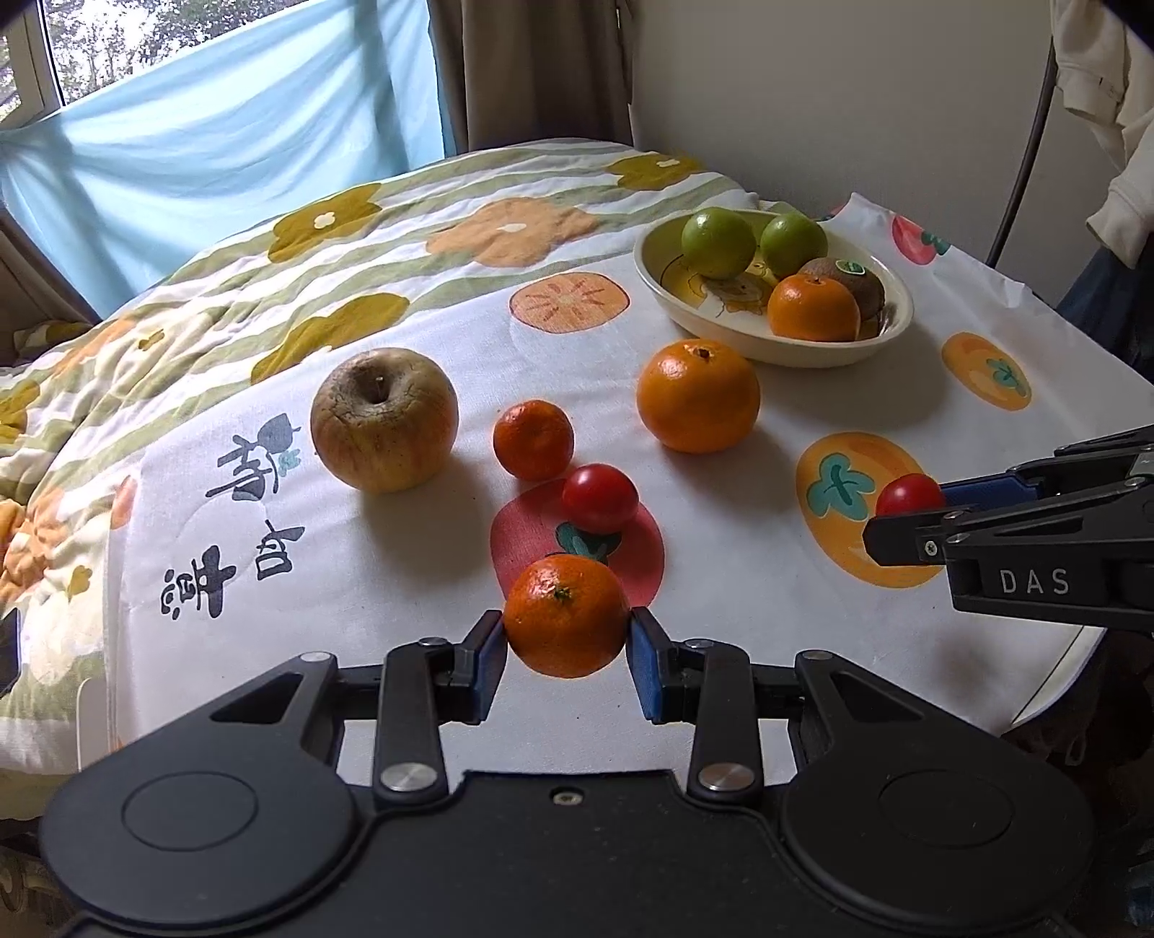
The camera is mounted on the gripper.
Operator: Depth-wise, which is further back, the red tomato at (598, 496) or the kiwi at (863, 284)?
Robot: the kiwi
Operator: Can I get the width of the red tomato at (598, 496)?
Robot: 3.3 cm
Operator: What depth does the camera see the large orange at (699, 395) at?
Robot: 23.8 cm
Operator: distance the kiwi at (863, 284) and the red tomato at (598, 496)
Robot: 24.2 cm
